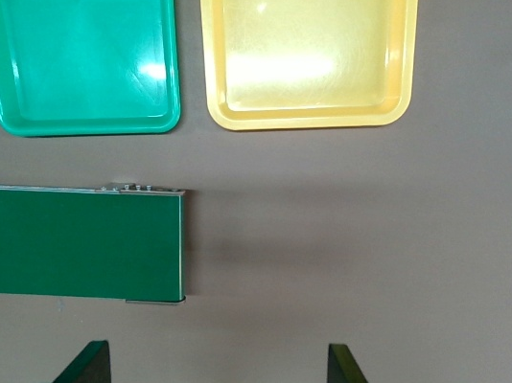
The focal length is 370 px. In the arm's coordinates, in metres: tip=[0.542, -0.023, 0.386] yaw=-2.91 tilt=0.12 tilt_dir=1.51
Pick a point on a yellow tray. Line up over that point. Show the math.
Yellow tray: pixel (300, 57)
Where the gripper would land: (245, 198)
Error right in the picture: about 0.077 m
Error up in the picture: about 0.190 m
Picture right, in the arm's axes = (cos(yaw), sin(yaw)) = (cos(-2.91), sin(-2.91)) = (-0.973, -0.230)
Picture up, in the arm's axes = (-sin(yaw), cos(yaw)) = (0.230, -0.973)
Move = error right * picture right + error up * picture up = 0.077 * (-0.973, -0.230) + 0.190 * (0.230, -0.973) = (-0.031, -0.203) m
Goal = tip + move = (0.542, -0.023) + (-0.031, -0.203) = (0.511, -0.226) m
Distance to move = sqrt((-0.031)^2 + (-0.203)^2) = 0.205 m
Lined up before the move (within 0.02 m)? 0.205 >= 0.02, so no
